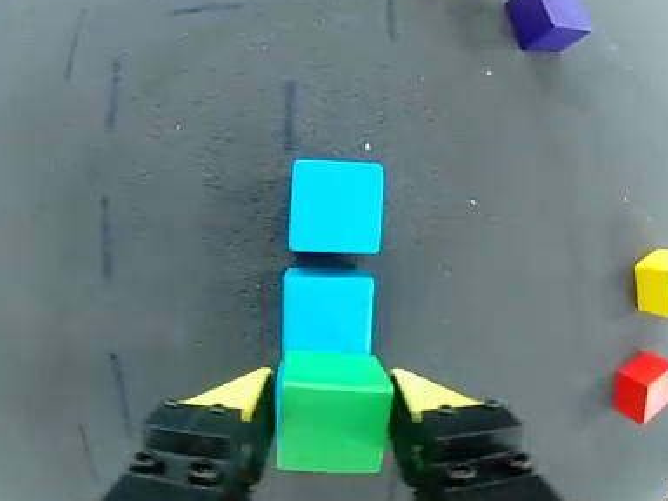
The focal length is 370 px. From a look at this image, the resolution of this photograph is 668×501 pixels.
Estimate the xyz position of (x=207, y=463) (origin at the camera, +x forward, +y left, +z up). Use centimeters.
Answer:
(6.5, 2.6, -4.5)

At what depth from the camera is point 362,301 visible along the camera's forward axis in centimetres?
12.0

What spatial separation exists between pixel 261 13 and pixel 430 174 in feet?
0.353

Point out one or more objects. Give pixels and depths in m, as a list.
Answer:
- green cube [331, 411]: 0.091 m

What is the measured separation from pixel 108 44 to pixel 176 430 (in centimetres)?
17.4

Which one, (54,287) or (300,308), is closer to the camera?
(300,308)

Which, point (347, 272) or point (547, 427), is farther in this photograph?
point (547, 427)

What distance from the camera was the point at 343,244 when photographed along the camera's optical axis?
11.8cm

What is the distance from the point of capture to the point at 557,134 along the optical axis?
155 mm

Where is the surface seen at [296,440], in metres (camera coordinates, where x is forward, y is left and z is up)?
(0.091, 0.010, -0.053)

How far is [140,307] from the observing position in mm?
143

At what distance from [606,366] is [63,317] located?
11.60 inches

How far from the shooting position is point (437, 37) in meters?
0.148

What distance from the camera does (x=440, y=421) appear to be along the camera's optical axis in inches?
2.97

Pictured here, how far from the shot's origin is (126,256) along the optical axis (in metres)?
0.142

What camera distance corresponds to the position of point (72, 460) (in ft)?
0.470

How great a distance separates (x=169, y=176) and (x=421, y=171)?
0.352 ft

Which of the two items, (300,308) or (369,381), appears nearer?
(369,381)
